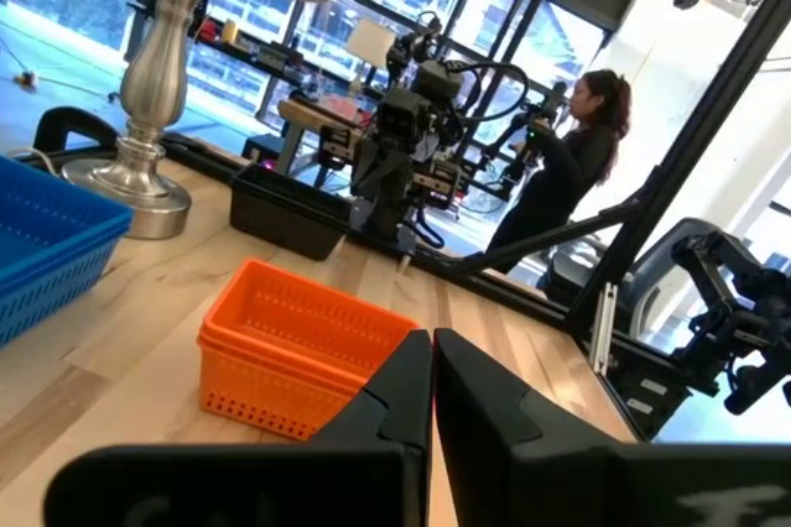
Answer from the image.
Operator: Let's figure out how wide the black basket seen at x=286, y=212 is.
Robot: I'd estimate 14.5 cm.
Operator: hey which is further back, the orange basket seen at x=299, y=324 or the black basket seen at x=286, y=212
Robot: My answer is the black basket.
